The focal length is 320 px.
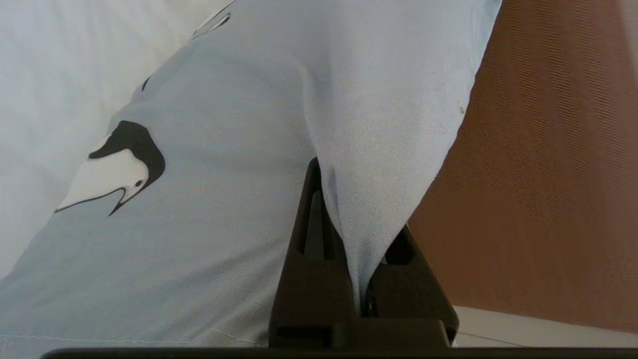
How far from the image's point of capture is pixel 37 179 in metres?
0.350

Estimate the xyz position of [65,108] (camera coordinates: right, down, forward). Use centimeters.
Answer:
(-30.2, -8.5, 37.7)

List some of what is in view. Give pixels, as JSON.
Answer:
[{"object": "penguin pillow", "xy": [239, 149]}]

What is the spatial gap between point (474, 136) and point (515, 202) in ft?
0.315

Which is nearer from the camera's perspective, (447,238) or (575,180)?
(575,180)

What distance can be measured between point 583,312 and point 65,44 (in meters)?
0.708

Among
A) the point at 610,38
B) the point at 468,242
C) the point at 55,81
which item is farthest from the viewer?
the point at 468,242

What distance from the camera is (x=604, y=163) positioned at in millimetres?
324

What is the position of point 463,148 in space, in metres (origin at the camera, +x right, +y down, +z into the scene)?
(0.190, -0.042, 0.424)

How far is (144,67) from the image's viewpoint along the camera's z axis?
0.444 meters

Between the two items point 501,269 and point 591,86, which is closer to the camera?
point 591,86

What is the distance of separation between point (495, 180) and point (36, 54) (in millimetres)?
571

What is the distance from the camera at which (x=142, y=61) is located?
444mm

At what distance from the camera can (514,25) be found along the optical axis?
13.74 inches

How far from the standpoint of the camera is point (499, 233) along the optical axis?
0.426 meters

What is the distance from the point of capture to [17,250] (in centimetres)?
33.0

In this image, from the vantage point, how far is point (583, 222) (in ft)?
1.155

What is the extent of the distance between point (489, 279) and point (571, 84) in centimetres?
27.5
